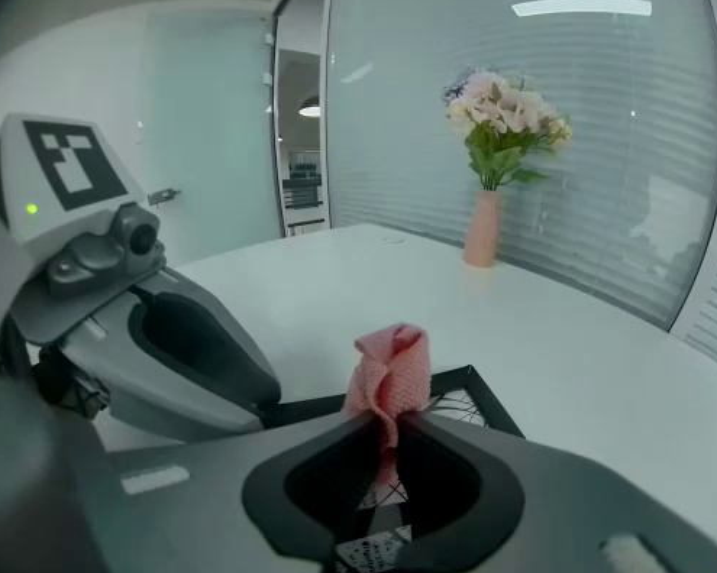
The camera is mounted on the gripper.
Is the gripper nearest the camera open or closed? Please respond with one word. Closed
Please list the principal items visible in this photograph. Cloth, table, vase of flowers, black-framed object, grippers, door
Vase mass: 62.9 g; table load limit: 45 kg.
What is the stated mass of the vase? The stated mass of the vase is 62.9 g.
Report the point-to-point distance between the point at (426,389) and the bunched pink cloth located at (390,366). 0.9 inches
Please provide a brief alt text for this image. Robot gripper holding a cloth above a white table
